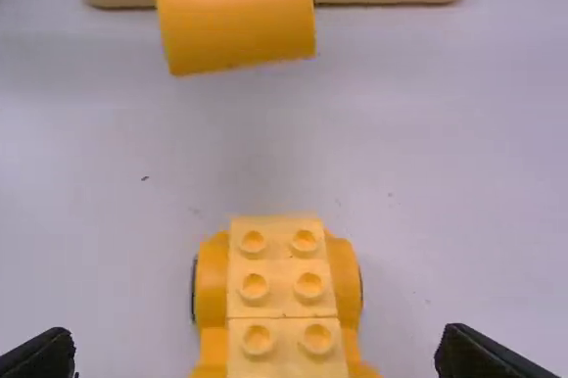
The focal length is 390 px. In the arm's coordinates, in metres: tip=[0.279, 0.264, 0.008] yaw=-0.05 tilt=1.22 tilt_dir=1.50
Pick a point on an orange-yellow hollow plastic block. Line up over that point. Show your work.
Orange-yellow hollow plastic block: pixel (225, 17)
Going straight down, the gripper lands at: (257, 360)
Gap right in the picture ≈ -0.008 m
Gap up in the picture ≈ 0.040 m
Picture right, in the arm's axes = (cos(yaw), sin(yaw)) = (cos(-0.05), sin(-0.05)) = (0.999, -0.050)
Picture up, in the arm's axes = (-sin(yaw), cos(yaw)) = (0.050, 0.999)
Move = gap right × picture right + gap up × picture up = -0.008 × (0.999, -0.050) + 0.040 × (0.050, 0.999) = (-0.006, 0.040) m
Goal = tip + move = (0.279, 0.264) + (-0.006, 0.040) = (0.273, 0.304) m
Length of the move = √((-0.006)² + 0.040²) = 0.040 m
Lined up before moving (within 0.02 m)? 0.040 ≥ 0.02, so no
